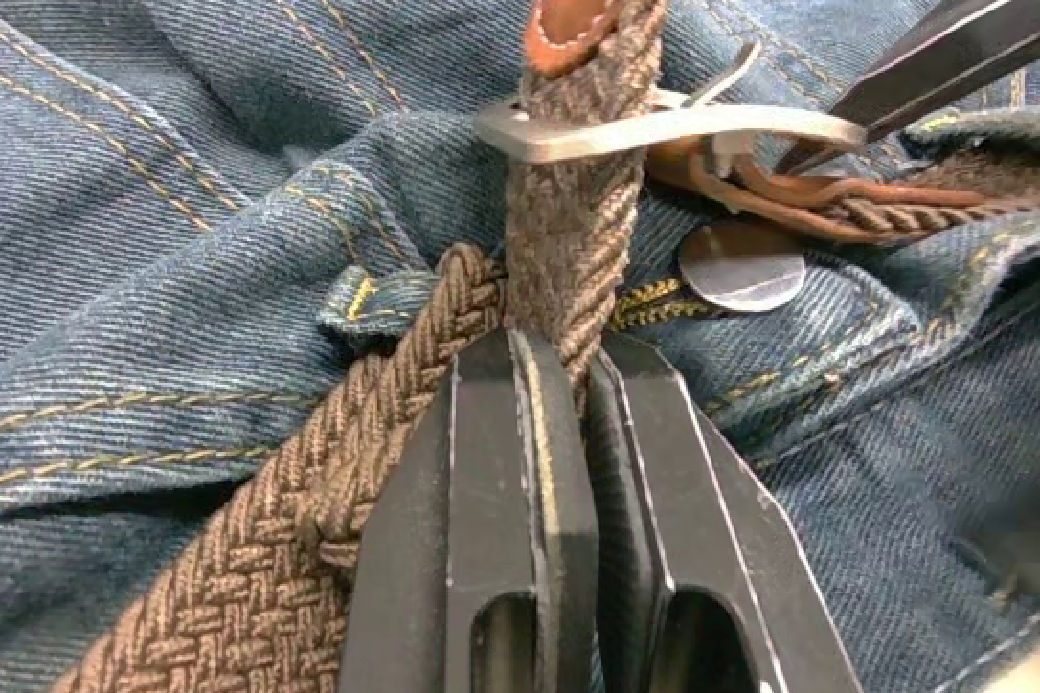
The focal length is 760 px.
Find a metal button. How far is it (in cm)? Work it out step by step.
Position in the image: (742, 265)
Edges: (678, 265), (805, 265)
Span in pixels = 805 − 678 = 127 px
True span ≈ 1.8 cm
Distance from the camera = focal length × true span / span in pixels = 760 × 1.8 / 127 = 10.8 cm
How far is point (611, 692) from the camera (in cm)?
6.7
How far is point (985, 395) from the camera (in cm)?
10.6
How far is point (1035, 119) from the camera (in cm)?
10.7
